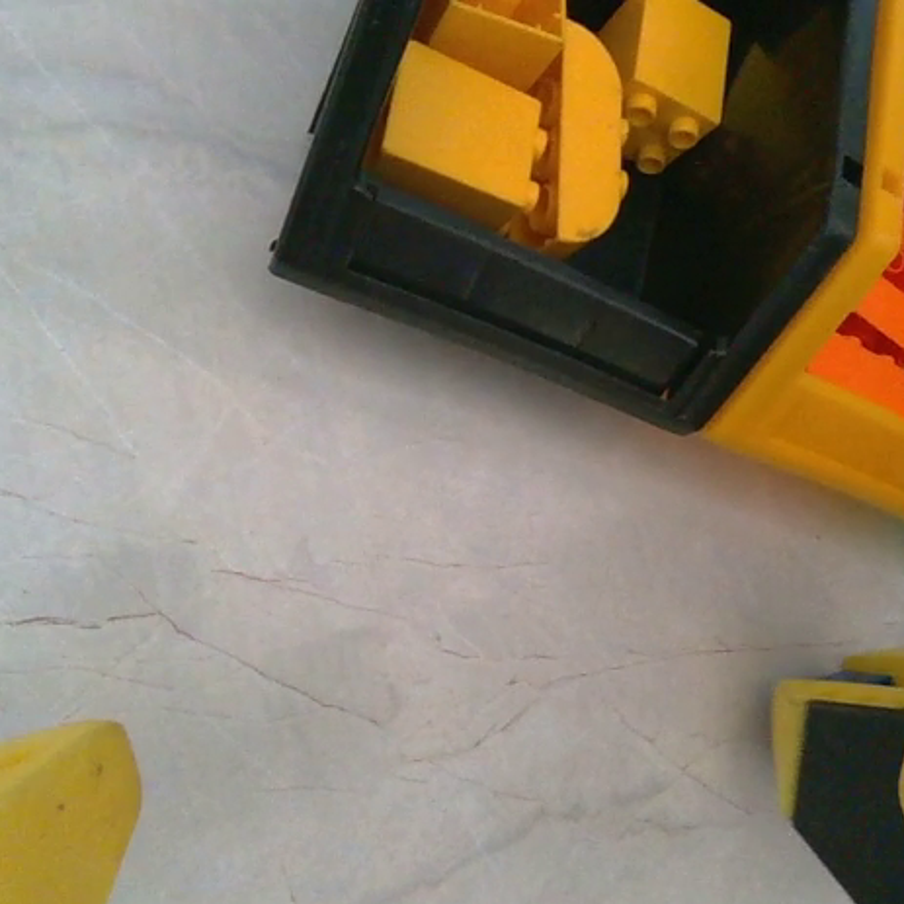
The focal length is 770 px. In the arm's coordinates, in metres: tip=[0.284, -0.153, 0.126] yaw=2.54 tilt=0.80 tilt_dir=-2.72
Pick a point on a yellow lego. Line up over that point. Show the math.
Yellow lego: at (668, 47)
Where the gripper would land: (304, 697)
Gap right in the picture ≈ 0.085 m
Gap up in the picture ≈ 0.182 m
Picture right, in the arm's axes = (cos(yaw), sin(yaw)) = (cos(2.54), sin(2.54)) = (-0.824, 0.566)
Picture up, in the arm's axes = (-sin(yaw), cos(yaw)) = (-0.566, -0.824)
Move = gap right × picture right + gap up × picture up = 0.085 × (-0.824, 0.566) + 0.182 × (-0.566, -0.824) = (-0.173, -0.102) m
New position = tip + move = (0.284, -0.153) + (-0.173, -0.102) = (0.111, -0.255) m
Length of the move = √((-0.173)² + (-0.102)²) = 0.201 m
Lined up before the move (within 0.02 m)? 0.201 ≥ 0.02, so no
